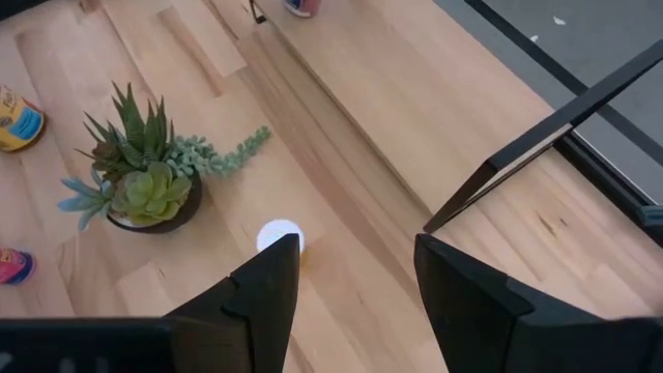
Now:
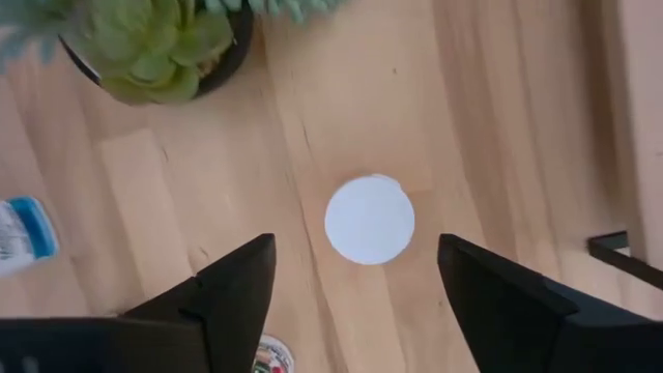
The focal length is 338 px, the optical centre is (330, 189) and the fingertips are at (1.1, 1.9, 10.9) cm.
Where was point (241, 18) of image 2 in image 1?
[194, 177]
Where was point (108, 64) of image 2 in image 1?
[134, 208]
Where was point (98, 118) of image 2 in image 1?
[116, 268]
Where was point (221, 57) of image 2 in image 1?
[187, 196]
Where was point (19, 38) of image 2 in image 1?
[90, 214]
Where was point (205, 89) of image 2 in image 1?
[183, 218]
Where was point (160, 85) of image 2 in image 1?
[159, 212]
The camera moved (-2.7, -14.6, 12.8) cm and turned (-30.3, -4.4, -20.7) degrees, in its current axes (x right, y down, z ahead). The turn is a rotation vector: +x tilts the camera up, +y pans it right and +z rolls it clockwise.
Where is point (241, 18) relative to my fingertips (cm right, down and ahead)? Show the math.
Same point in image 1: (194, 177)
Lens distortion: small
Corrected for the turn = (194, 177) rotated by (30.3, 4.4, 20.7) degrees = (249, -74)
Disparity in y = -74 - 18 = -92 px
Pixels from centre = -74 - 189 = -263 px
Depth = (focal length * move down - pixels from centre * move ahead) / disparity = (338 * (-14.6) - (-263) * 12.8) / (-92) = (-4934.8 - (-3366.4)) / (-92) = -1568.4 / (-92) = 17.0 cm
Right of the camera = (x - centre x) * depth / focal length = (241 - 330) * 17.0 / 338 = -4.5 cm
Down from the camera = (y - centre y) * depth / focal length = (18 - 189) * 17.0 / 338 = -8.6 cm
From the fingertips = (right, down, depth) - fingertips = (-4.5, -8.6, 17.0) - (1.1, 1.9, 10.9) = (-5.6, -10.5, 6.1) cm
Between the fingers? no
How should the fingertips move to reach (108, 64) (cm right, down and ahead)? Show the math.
Same point in image 1: (134, 208)
Lens distortion: small
Corrected for the turn = (134, 208) rotated by (30.3, 4.4, 20.7) degrees = (178, -58)
Disparity in y = -58 - 64 = -122 px
Pixels from centre = -58 - 189 = -247 px
Depth = (focal length * move down - pixels from centre * move ahead) / disparity = (338 * (-14.6) - (-247) * 12.8) / (-122) = (-4934.8 - (-3161.6)) / (-122) = -1773.2 / (-122) = 14.5 cm
Right of the camera ~ -9.7 cm
Down from the camera ~ -5.4 cm
From the fingertips = (right, down, depth) - fingertips = (-9.7, -5.4, 14.5) - (1.1, 1.9, 10.9) = (-10.8, -7.3, 3.6) cm
Between the fingers? no
